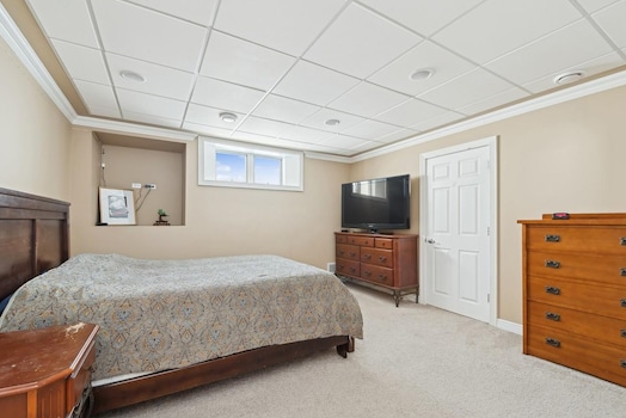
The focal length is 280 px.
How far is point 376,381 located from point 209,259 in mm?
2242

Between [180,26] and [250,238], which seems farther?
[250,238]

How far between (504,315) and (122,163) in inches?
207

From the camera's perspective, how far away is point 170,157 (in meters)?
4.30

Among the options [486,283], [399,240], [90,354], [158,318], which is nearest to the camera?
[90,354]

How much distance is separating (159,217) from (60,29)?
267 centimetres

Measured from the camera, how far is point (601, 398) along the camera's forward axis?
178cm

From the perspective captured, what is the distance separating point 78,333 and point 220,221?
293cm

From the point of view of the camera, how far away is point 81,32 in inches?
73.7

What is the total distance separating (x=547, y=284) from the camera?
2330 mm

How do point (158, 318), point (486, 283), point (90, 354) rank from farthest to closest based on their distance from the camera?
point (486, 283)
point (158, 318)
point (90, 354)

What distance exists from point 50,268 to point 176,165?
2.39m

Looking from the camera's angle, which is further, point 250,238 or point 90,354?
point 250,238

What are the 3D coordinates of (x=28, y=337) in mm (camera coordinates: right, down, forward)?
(-1280, 581, 1211)

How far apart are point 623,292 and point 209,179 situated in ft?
14.6

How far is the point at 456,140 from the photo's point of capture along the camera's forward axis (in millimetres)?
3594

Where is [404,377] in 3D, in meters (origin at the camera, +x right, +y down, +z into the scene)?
(0.69, 1.29, 2.02)

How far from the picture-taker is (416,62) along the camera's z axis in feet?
7.25

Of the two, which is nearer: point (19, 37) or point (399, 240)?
point (19, 37)

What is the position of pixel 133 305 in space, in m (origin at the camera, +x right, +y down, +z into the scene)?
(-1.09, 0.59, 1.65)

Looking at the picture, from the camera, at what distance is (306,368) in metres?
2.14

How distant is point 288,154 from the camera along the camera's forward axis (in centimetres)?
480

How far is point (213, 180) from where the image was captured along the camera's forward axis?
4.14 m
